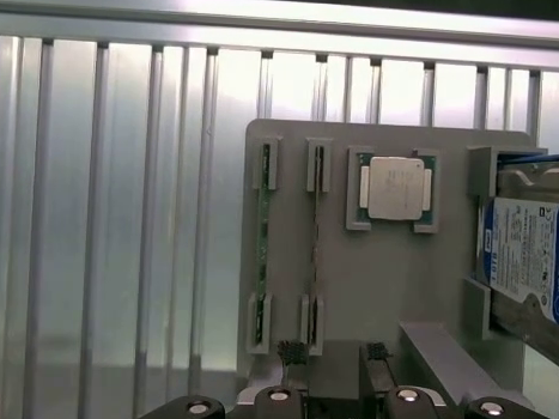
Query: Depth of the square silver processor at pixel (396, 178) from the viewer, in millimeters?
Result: around 325 mm
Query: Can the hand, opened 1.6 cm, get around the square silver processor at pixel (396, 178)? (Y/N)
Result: N
